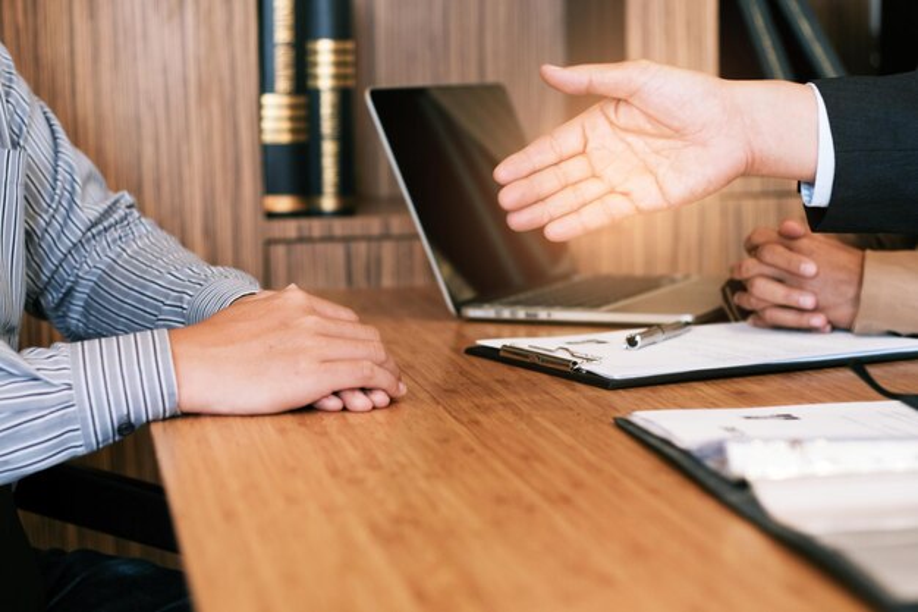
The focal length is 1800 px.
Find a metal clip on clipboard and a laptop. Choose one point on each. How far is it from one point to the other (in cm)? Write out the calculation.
Metal clip on clipboard: at (547, 357), depth ≈ 145.6 cm
Laptop: at (478, 231), depth ≈ 186.8 cm
Offset in the image plane ≈ 13.0 cm
Depth offset = 186.8 - 145.6 = 41.2 cm
Total distance = sqrt(offset in the image plane^2 + depth offset^2) = sqrt(13.0^2 + 41.2^2) = 43.2 cm
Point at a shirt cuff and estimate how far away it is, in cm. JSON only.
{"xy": [823, 160], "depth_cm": 145.5}
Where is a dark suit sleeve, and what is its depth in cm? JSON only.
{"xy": [871, 154], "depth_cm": 145.6}
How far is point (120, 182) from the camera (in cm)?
193.3
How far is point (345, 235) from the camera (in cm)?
201.2
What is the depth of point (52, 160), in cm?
172.6
